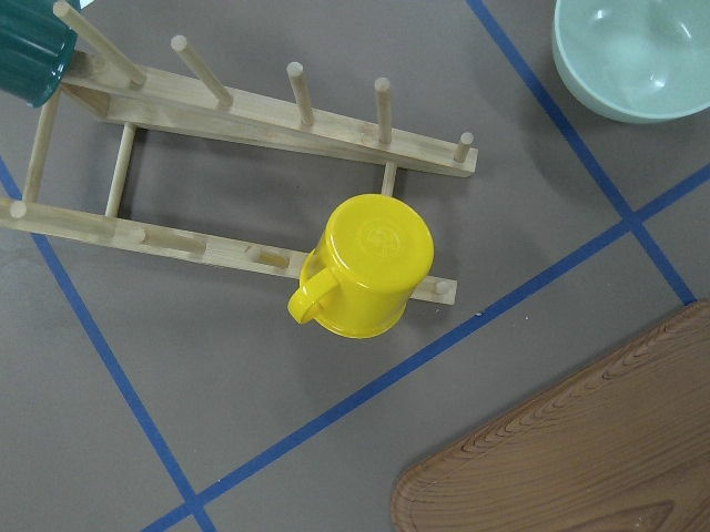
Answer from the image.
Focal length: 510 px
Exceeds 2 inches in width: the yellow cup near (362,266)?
Yes
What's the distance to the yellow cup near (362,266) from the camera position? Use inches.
11
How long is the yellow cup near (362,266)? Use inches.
4
